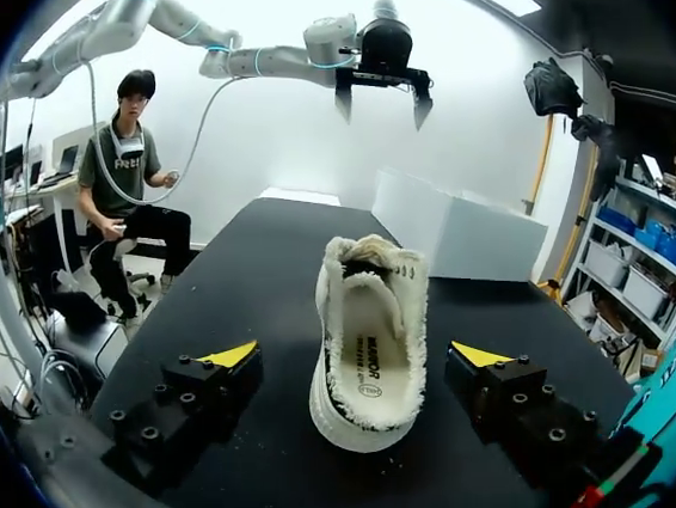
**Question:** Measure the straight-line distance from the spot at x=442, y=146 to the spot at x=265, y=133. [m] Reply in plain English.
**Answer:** Roughly 1.11 metres in a straight line.

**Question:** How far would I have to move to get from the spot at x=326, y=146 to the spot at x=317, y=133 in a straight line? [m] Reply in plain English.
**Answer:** Looks like 0.10 metres.

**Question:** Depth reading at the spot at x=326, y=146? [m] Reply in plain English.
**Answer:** It's 1.44 metres away.

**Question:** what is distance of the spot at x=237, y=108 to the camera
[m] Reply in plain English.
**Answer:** The spot at x=237, y=108 sits about 1.30 metres away.

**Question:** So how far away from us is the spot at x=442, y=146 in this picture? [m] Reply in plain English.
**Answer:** Its depth is about 1.40 metres.

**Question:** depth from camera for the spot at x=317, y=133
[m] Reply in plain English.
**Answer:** It's roughly 1.40 metres from the lens.

